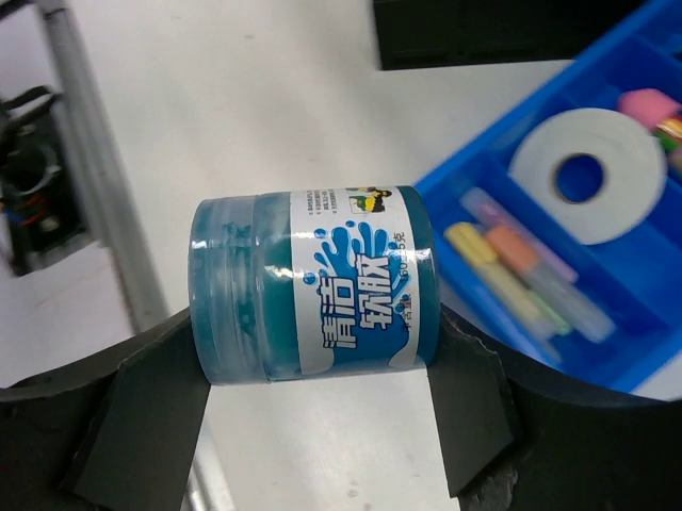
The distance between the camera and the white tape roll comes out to 30.9 centimetres.
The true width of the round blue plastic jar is 6.9 centimetres.
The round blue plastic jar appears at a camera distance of 11.4 centimetres.
